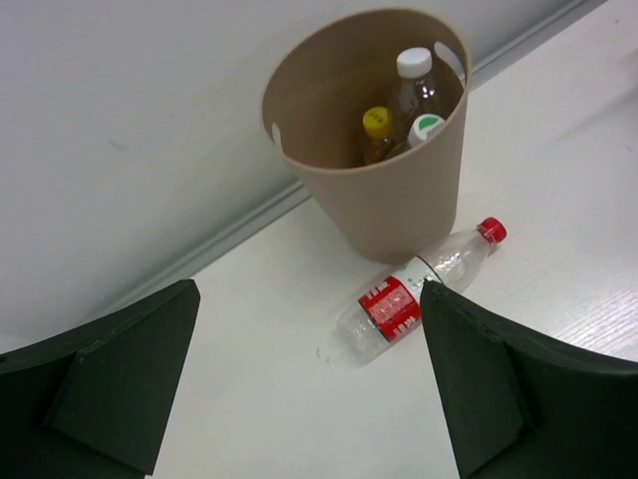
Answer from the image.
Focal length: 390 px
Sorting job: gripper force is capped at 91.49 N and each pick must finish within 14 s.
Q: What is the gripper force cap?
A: 91.49 N
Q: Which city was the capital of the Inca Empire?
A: Cusco
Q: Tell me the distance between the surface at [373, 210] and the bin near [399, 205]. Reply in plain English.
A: Roughly 25 mm in a straight line.
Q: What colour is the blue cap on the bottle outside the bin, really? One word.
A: Red
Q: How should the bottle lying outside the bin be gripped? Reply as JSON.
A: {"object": "bottle outside the bin", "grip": "across the middle of its body", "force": "gentle, as thin plastic can crush"}
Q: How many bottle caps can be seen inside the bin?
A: Three caps
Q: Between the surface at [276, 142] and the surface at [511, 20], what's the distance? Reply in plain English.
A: Around 495 mm, point to point.
